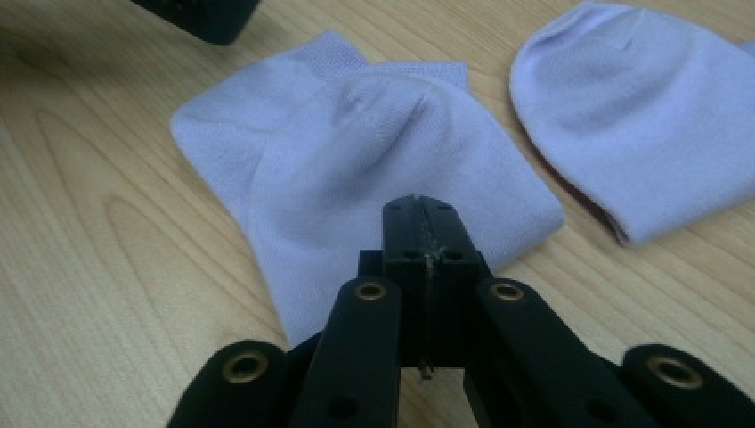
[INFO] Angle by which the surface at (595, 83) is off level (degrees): 27 degrees
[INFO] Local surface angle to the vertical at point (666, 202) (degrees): 84 degrees
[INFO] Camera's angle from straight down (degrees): 28 degrees
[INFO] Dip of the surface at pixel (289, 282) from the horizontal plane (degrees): 12 degrees
